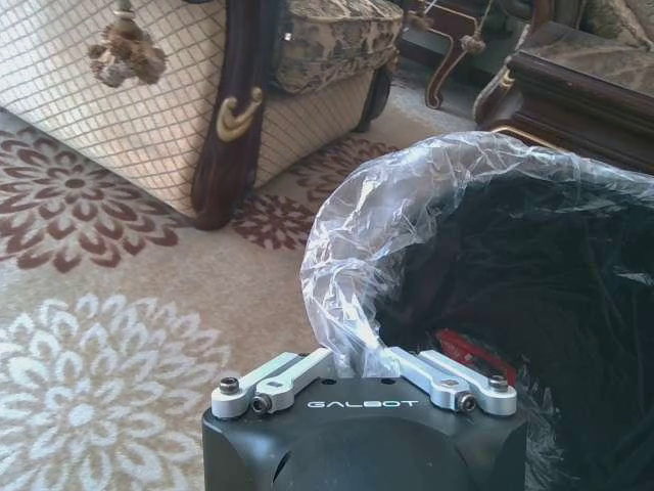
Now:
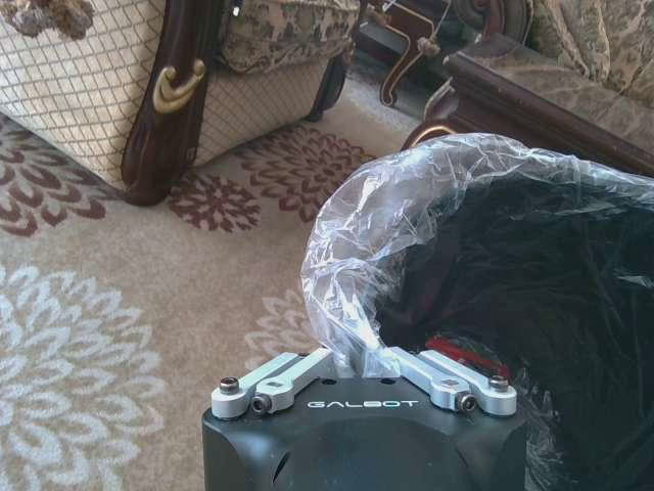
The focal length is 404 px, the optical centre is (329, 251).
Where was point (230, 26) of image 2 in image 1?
[283, 51]
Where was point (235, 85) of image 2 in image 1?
[289, 106]
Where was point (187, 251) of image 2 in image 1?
[255, 270]
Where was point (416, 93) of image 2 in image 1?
[461, 92]
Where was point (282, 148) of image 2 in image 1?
[334, 162]
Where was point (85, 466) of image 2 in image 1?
[183, 483]
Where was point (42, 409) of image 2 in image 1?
[141, 429]
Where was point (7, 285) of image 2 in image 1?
[100, 314]
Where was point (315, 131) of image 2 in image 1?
[365, 142]
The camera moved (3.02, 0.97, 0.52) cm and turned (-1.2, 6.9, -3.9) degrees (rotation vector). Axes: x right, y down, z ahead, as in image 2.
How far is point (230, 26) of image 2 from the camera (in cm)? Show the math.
Same point in image 1: (283, 51)
Lens distortion: small
With the camera's turn undone = (283, 51) rotated by (1.2, -6.9, 3.9) degrees = (247, 32)
Disparity in x = 247 − 230 = 17 px
Pixels from centre = 247 − 329 = -82 px
Depth = (focal length × move right − pixels from centre × move ahead) ÷ disparity = (404 × 3.02 − (-82) × 0.52) ÷ 17 = (1220.08 − (-42.64)) ÷ 17 = 1262.72 ÷ 17 = 74.3 cm
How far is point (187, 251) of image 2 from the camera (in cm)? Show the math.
Same point in image 1: (255, 270)
Lens distortion: small
With the camera's turn undone = (255, 270) rotated by (1.2, -6.9, 3.9) degrees = (203, 255)
Disparity in x = 203 − 187 = 16 px
Pixels from centre = 203 − 329 = -126 px
Depth = (focal length × move right − pixels from centre × move ahead) ÷ disparity = (404 × 3.02 − (-126) × 0.52) ÷ 16 = (1220.08 − (-65.52)) ÷ 16 = 1285.6 ÷ 16 = 80.3 cm
